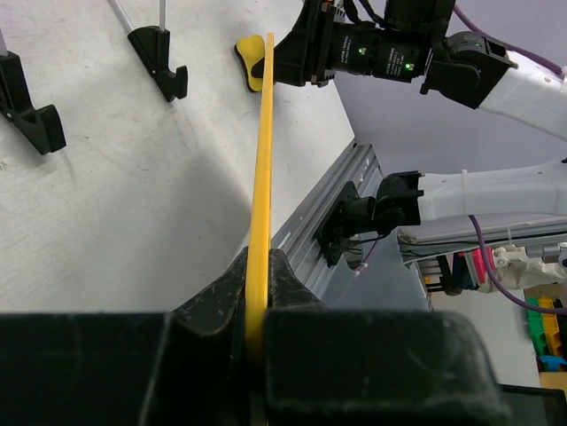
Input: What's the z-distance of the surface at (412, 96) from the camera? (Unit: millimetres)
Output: Around 747 millimetres.
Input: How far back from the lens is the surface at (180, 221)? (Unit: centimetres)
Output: Around 34.8 centimetres.
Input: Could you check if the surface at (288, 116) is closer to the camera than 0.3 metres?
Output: No.
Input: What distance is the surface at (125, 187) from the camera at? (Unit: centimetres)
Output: Around 30.6 centimetres.
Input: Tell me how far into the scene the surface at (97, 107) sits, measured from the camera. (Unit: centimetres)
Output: Around 29.8 centimetres.
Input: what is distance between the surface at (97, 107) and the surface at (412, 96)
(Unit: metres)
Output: Around 0.655 metres.
